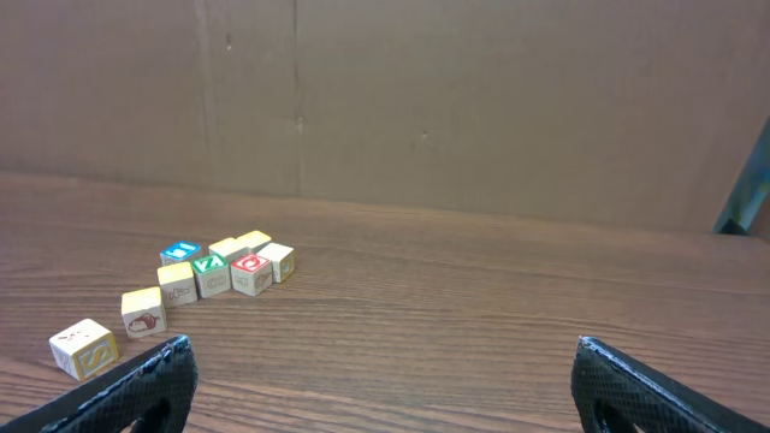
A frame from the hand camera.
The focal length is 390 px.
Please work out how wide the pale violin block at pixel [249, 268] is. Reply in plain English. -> Around 41 mm, I'd say.
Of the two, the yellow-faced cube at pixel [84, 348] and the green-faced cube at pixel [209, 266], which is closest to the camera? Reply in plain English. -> The yellow-faced cube, by the look of it.
